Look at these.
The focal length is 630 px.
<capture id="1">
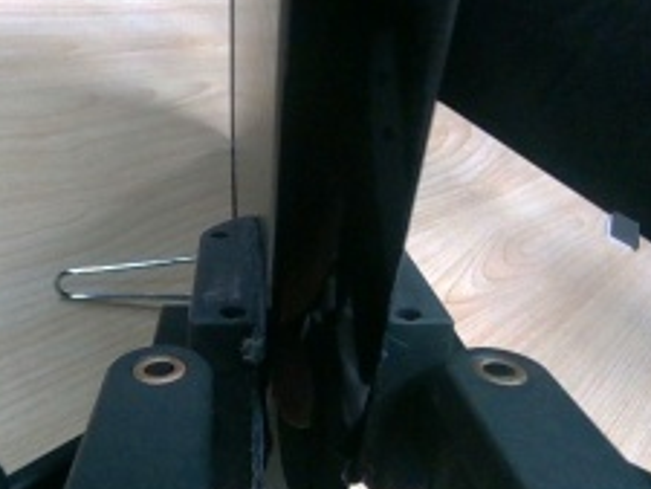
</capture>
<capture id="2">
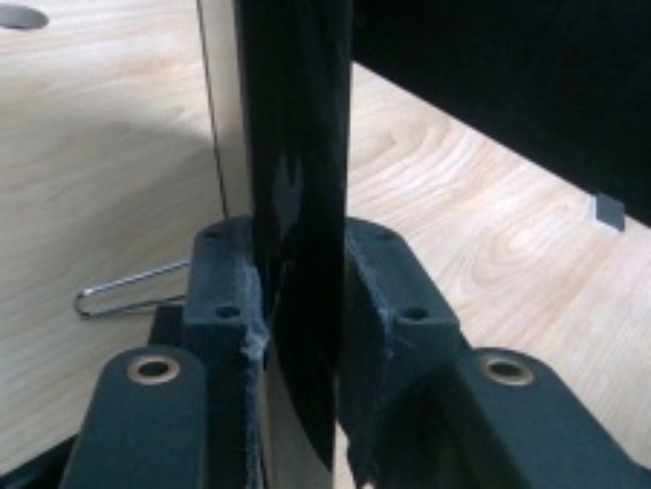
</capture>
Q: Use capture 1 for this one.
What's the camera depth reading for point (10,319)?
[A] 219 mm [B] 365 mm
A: A
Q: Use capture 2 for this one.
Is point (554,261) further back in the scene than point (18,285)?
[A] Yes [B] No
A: A
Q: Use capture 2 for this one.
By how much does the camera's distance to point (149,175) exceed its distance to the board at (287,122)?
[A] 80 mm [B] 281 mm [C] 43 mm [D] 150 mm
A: B
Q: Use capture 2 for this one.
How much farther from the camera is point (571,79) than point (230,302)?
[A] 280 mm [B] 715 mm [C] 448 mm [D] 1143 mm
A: D
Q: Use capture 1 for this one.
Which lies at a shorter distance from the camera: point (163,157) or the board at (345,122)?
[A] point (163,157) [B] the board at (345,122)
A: B
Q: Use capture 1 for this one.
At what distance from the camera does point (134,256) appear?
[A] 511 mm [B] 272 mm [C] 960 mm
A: B
